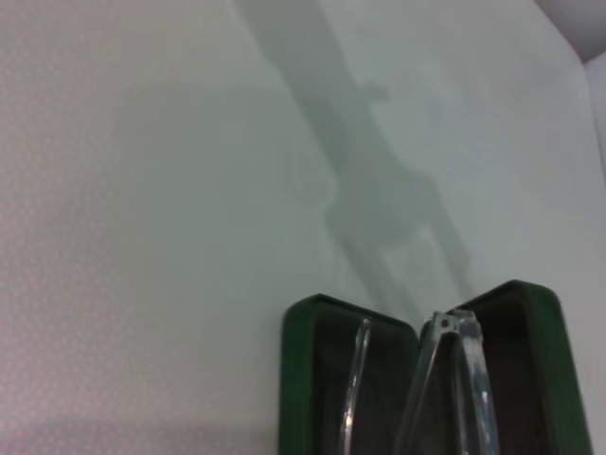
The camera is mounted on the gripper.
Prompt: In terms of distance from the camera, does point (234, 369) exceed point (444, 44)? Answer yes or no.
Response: no

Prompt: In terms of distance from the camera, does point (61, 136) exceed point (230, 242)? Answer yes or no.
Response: no

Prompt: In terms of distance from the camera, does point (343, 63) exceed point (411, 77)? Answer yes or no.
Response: no

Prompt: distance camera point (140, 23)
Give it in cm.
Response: around 21.6 centimetres

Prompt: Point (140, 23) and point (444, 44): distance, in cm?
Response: around 24.7 centimetres

